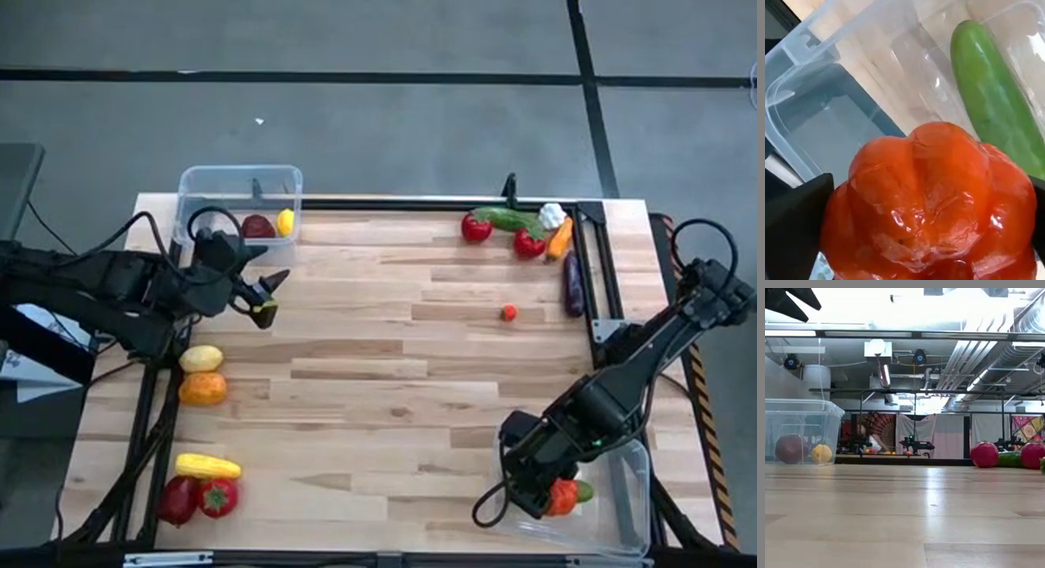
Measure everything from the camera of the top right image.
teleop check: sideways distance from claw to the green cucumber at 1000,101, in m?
0.075 right
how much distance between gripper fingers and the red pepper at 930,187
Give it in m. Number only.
0.037
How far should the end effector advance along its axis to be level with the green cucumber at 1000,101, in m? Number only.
0.124
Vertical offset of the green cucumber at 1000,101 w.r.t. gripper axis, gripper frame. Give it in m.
0.010 up
